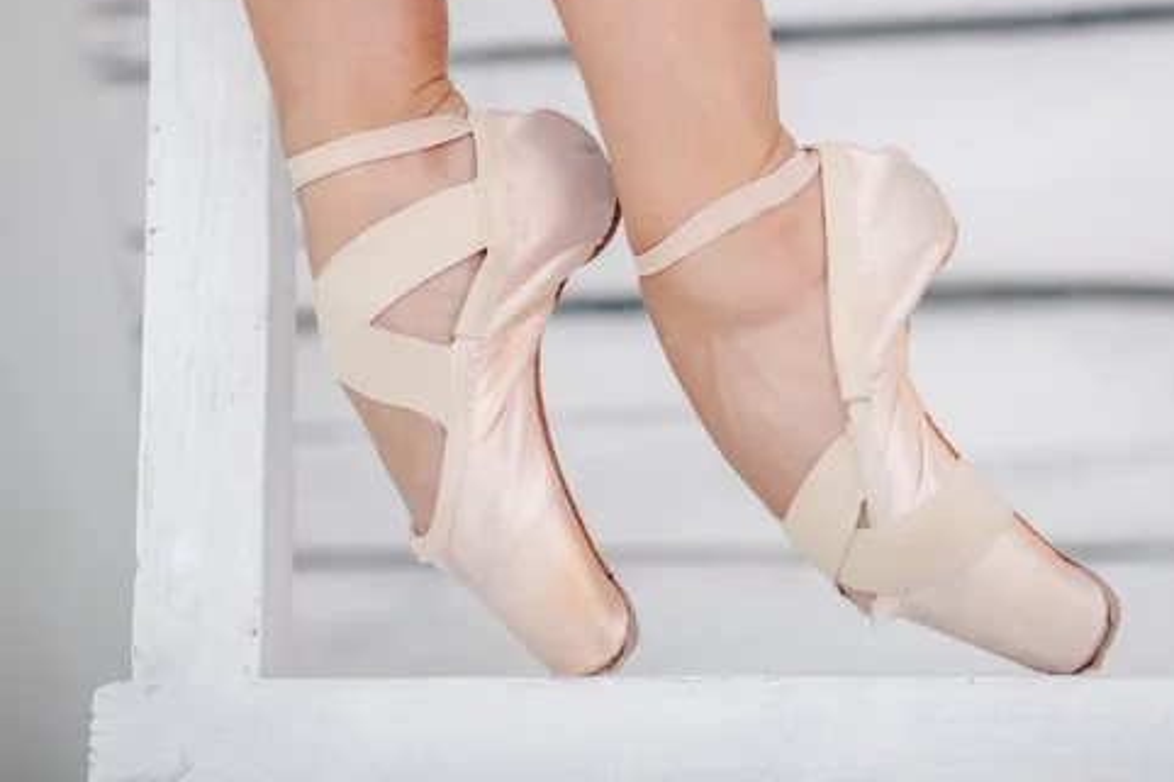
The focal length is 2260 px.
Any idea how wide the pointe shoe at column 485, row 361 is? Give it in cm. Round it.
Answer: Maybe 7 centimeters.
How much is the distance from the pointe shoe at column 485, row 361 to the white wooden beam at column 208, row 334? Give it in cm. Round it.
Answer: About 12 centimeters.
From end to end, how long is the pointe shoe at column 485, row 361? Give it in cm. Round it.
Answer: I'd put the pointe shoe at column 485, row 361 at 21 centimeters.
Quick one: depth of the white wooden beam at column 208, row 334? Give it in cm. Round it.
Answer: Approximately 88 centimeters.
